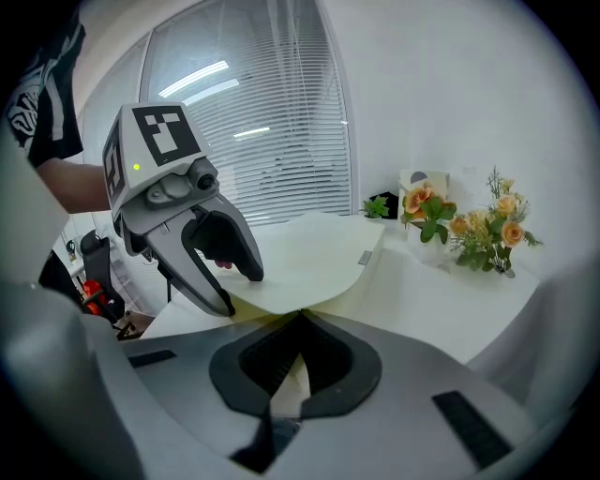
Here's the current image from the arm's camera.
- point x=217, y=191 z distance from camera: 14.9 centimeters.
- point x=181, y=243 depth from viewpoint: 9.5 centimeters.
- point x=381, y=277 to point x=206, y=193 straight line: 27.9 centimeters.
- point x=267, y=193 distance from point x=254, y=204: 8.1 centimeters.
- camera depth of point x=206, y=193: 12.8 centimeters.
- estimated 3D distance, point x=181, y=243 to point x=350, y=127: 66.5 centimeters.
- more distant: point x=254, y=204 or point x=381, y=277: Point x=254, y=204.
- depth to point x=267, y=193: 61.0 centimeters.
